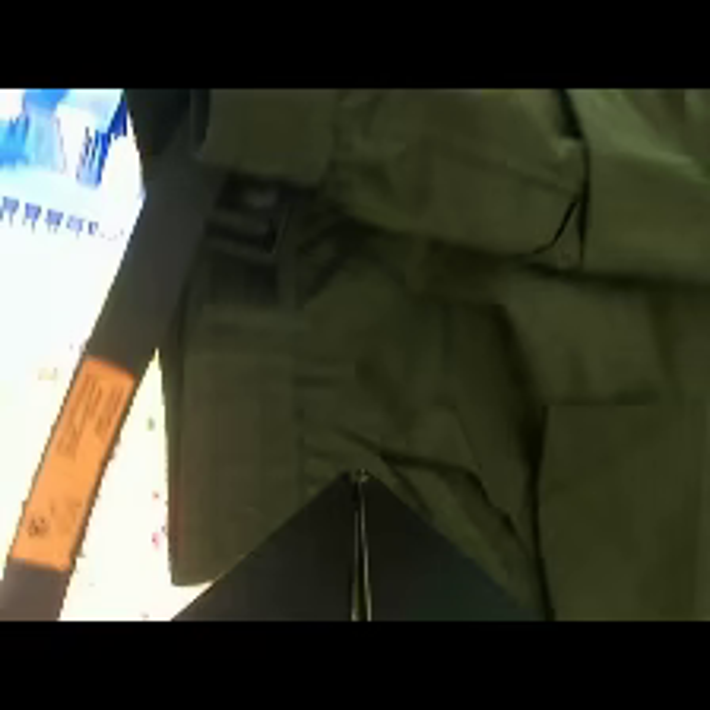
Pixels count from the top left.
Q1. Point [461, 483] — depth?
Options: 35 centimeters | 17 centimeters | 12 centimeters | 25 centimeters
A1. 35 centimeters

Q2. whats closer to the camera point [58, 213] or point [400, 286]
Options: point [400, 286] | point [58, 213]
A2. point [58, 213]

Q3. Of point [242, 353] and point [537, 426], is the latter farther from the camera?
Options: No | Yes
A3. Yes

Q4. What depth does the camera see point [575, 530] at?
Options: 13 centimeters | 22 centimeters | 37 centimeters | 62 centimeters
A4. 37 centimeters

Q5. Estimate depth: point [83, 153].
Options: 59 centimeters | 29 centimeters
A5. 29 centimeters

